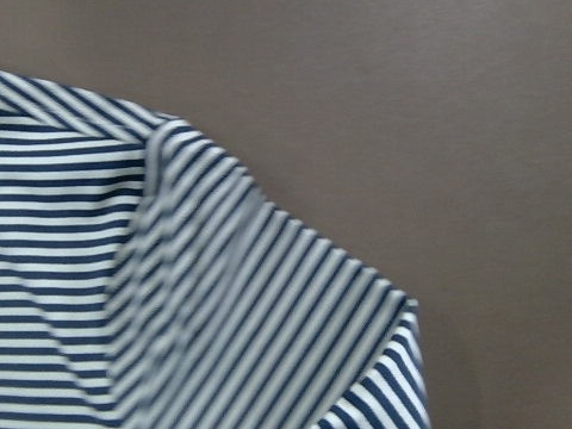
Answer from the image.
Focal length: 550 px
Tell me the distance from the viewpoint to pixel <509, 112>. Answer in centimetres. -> I'd say 19.7 centimetres.
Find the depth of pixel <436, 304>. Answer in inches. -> About 7.6 inches.
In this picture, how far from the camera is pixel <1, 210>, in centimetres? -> Depth: 21.6 centimetres.
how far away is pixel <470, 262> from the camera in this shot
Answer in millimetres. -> Estimated at 193 millimetres.
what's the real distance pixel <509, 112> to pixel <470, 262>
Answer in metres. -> Roughly 0.055 metres in a straight line.
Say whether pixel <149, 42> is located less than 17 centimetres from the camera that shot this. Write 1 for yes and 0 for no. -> 0
